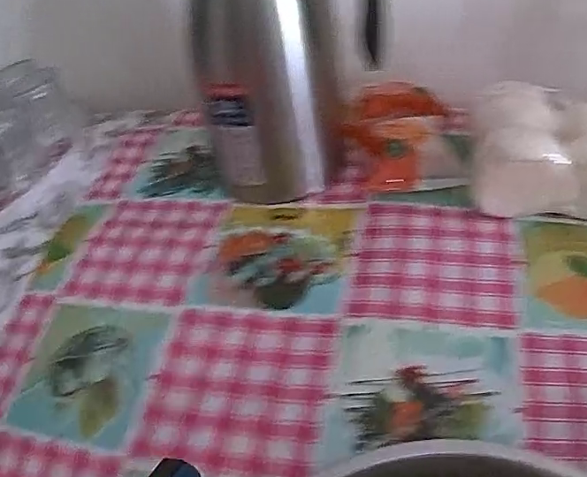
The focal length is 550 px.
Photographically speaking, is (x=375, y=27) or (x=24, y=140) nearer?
(x=375, y=27)

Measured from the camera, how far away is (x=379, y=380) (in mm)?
330

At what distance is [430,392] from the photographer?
0.32 metres

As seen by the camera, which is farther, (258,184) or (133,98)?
(133,98)

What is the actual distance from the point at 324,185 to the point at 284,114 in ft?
0.28

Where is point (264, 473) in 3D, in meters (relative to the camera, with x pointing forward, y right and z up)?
(0.299, -0.022, -0.136)

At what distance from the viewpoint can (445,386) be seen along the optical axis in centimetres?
32.0

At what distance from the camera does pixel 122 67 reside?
65.0 centimetres

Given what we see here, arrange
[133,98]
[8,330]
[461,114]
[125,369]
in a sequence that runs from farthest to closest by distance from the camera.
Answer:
[133,98]
[461,114]
[8,330]
[125,369]

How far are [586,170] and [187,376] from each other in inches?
13.06

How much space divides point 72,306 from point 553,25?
0.54 m

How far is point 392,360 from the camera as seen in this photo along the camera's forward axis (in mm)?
340

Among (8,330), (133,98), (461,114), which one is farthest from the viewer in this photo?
(133,98)

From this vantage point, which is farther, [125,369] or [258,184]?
[258,184]

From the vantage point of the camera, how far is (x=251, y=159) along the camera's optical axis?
1.486ft

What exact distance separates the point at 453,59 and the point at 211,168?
0.28 metres

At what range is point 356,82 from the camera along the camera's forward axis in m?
0.60

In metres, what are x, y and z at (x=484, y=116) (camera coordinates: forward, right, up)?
(0.433, 0.157, 0.107)

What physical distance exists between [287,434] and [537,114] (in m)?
0.32

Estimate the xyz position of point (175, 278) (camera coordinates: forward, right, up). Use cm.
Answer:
(42.8, -9.5, -3.0)

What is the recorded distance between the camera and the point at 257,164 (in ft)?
1.50

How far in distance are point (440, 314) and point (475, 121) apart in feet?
0.62

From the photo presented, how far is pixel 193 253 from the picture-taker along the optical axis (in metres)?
0.45
